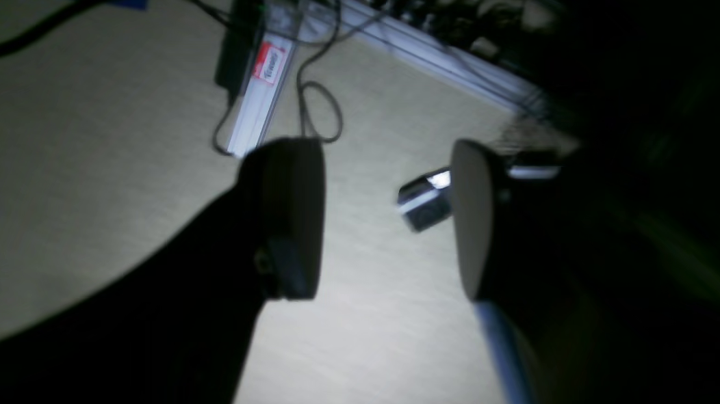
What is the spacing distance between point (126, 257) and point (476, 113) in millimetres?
992

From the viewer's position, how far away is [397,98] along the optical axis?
85.3 cm

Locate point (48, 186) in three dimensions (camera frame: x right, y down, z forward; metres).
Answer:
(-0.788, -0.041, 1.008)

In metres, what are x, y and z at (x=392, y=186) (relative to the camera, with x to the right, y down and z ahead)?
(0.083, -0.037, 0.921)

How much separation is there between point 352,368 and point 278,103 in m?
0.790

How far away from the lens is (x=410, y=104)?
33.69 inches

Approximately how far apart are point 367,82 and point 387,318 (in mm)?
640

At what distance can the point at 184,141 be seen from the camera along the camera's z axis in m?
0.928

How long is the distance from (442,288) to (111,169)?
0.897 meters

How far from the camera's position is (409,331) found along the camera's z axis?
3.502ft

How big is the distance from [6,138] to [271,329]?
81.7cm

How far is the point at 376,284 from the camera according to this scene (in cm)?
102.1

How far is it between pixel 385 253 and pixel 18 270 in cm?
103.0

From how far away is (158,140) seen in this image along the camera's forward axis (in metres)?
0.933

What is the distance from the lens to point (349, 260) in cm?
100.2

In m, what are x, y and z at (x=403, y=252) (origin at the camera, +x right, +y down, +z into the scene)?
(0.117, 0.133, 0.981)

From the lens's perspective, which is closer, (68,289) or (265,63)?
(265,63)

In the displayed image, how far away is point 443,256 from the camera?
97.4 centimetres

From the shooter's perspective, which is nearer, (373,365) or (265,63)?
(265,63)

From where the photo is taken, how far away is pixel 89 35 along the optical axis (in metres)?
0.861
